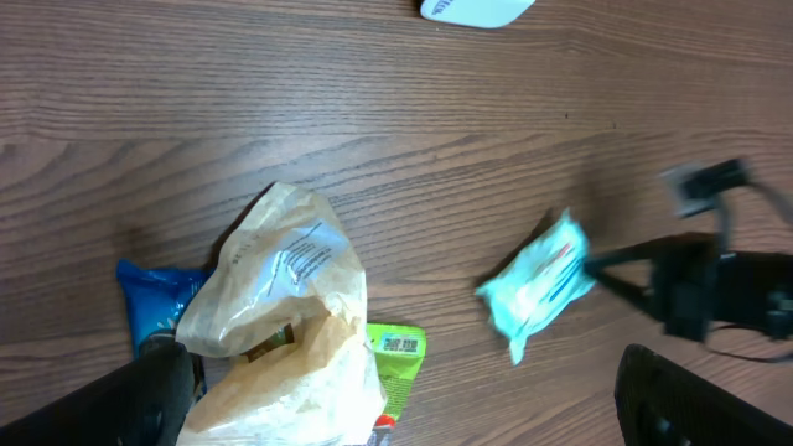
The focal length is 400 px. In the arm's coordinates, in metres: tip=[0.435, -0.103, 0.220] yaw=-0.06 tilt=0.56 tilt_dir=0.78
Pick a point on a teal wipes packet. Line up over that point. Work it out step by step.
Teal wipes packet: at (543, 280)
Spot straight below the gripper: (294, 268)
Gap right in the picture ≈ 0.225 m
Gap up in the picture ≈ -0.029 m
Picture right, in the arm's axes = (cos(yaw), sin(yaw)) = (cos(-0.06), sin(-0.06)) = (0.998, -0.060)
Picture up, in the arm's axes = (-sin(yaw), cos(yaw)) = (0.060, 0.998)
Move = gap right × picture right + gap up × picture up = 0.225 × (0.998, -0.060) + (-0.029) × (0.060, 0.998) = (0.223, -0.042) m
Target = tip + move = (0.435, -0.103) + (0.223, -0.042) = (0.658, -0.145) m
Length of the move = √(0.223² + (-0.042)²) = 0.227 m
Lined up already (within 0.02 m)? 0.227 ≥ 0.02, so no
